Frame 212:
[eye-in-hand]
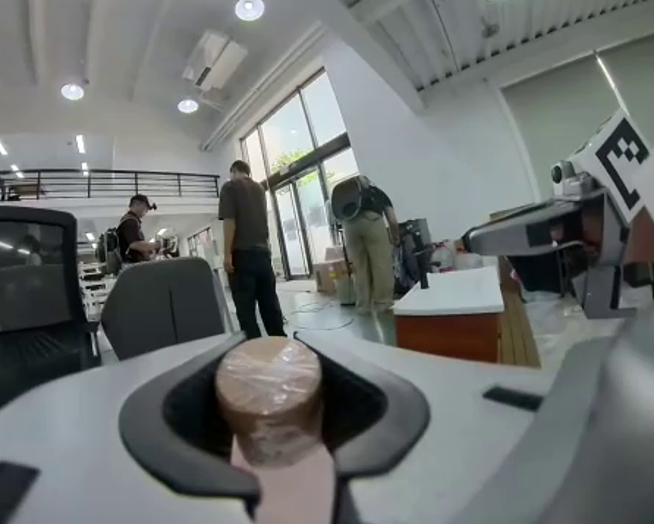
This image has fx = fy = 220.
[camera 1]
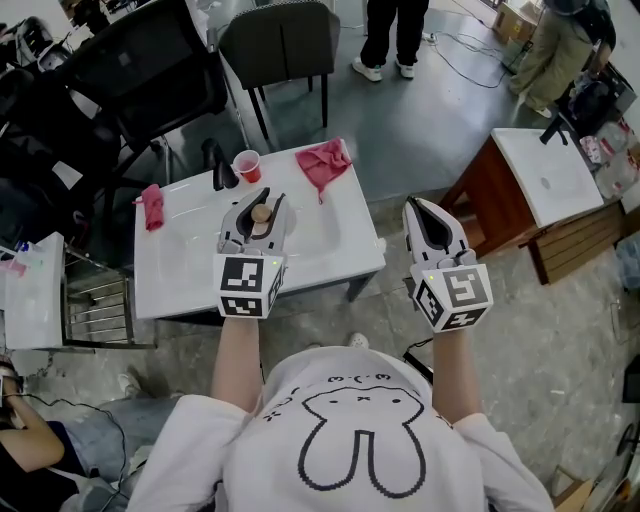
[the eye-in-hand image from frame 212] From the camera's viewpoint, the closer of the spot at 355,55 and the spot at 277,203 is the spot at 355,55.
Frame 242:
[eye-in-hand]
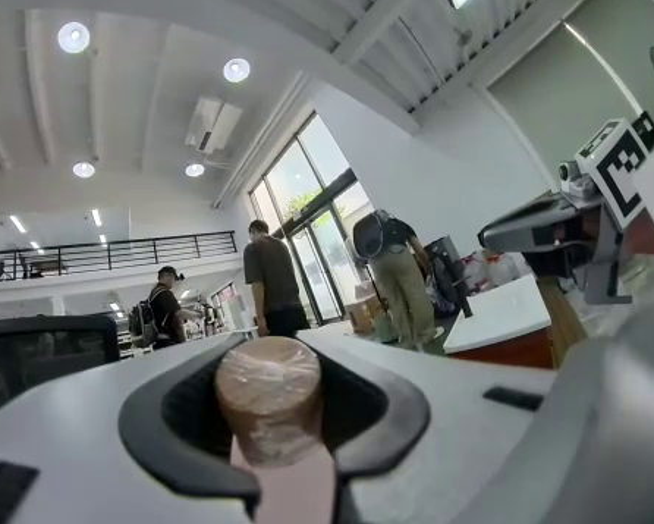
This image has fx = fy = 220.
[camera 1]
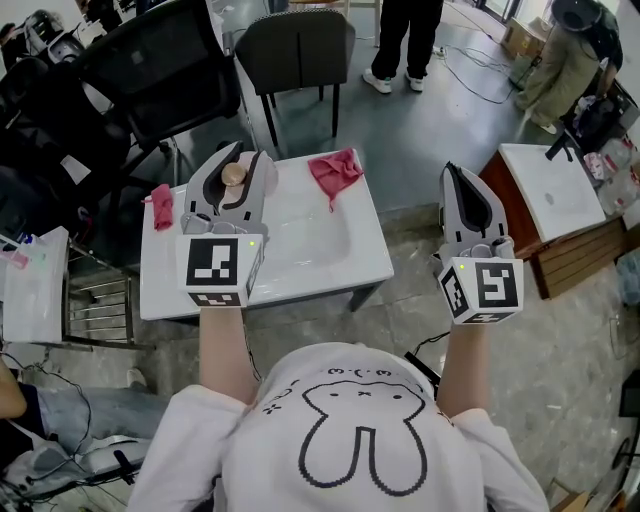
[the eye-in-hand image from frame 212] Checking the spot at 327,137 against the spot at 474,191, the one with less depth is the spot at 474,191.
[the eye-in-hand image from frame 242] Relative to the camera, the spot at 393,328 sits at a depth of 2.68m.
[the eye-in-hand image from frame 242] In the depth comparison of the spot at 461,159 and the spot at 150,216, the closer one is the spot at 461,159.
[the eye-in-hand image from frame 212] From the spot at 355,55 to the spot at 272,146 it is 3.05m.
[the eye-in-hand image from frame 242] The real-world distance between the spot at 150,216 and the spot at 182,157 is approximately 2.01m.
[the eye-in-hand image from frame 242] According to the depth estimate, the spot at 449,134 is 2.80m from the camera.
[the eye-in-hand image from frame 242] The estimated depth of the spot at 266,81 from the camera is 3.95m.
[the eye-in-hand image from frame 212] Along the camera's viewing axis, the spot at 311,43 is 3.18m out.
